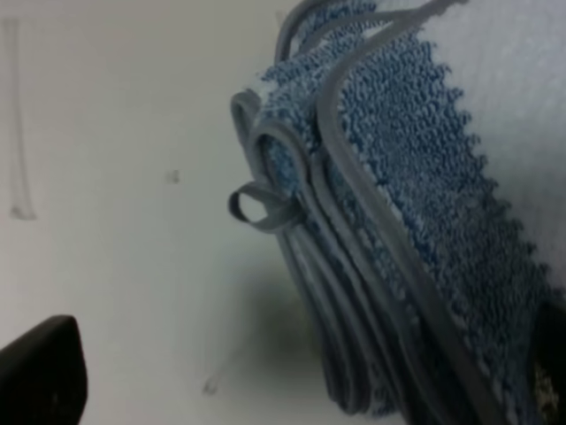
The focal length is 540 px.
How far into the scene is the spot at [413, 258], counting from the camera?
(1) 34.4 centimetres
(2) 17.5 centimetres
(2)
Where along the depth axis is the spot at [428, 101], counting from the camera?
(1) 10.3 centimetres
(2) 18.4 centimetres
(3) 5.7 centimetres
(2)
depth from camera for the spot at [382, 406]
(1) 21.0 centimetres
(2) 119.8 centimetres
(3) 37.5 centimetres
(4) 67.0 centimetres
(1)
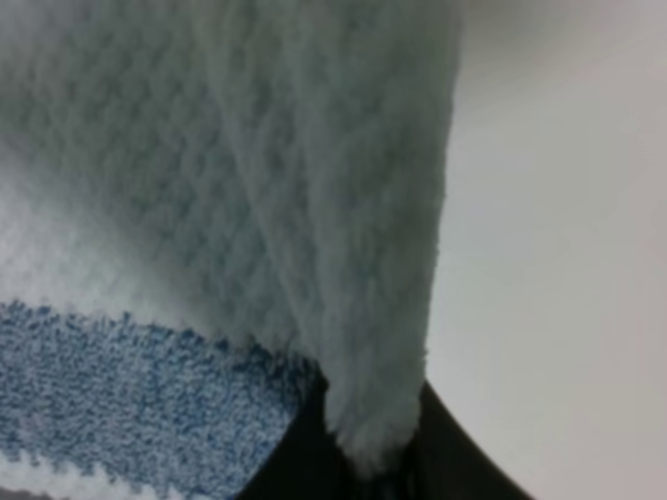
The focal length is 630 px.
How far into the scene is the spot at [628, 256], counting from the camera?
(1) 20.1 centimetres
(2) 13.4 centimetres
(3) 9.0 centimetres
(1)
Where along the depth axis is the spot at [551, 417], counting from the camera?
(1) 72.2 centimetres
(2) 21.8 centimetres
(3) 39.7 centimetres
(2)
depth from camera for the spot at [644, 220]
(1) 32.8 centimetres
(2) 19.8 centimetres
(2)
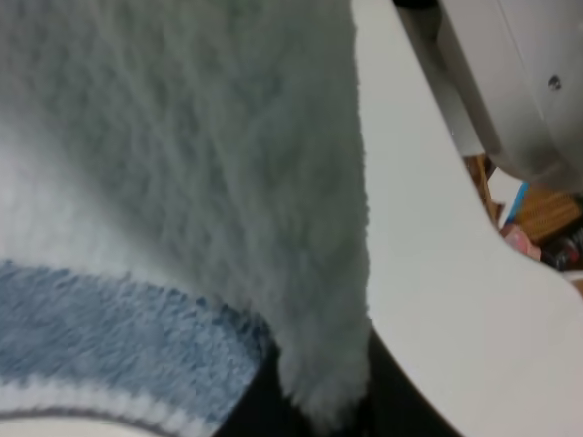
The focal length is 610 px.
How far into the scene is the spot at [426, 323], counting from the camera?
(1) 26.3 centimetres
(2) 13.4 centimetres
(1)
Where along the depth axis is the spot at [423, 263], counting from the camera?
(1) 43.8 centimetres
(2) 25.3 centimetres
(2)
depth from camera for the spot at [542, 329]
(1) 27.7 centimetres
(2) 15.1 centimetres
(1)
